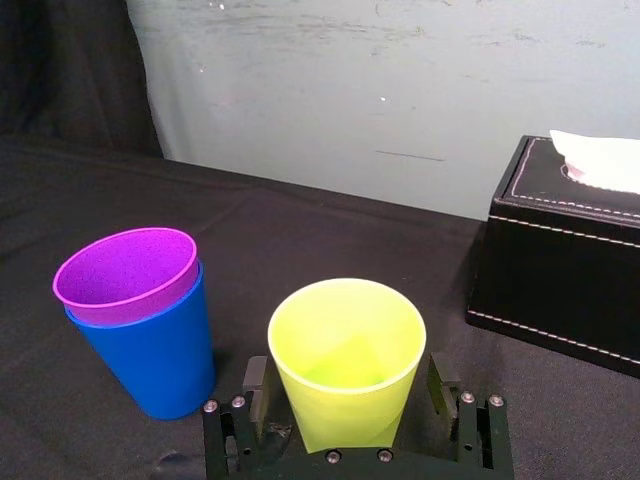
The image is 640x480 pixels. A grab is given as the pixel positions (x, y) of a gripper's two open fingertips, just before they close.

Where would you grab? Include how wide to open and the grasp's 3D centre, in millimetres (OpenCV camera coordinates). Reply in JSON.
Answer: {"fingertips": [[53, 346], [224, 279]], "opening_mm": 85, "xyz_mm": [-90, 33, 200]}

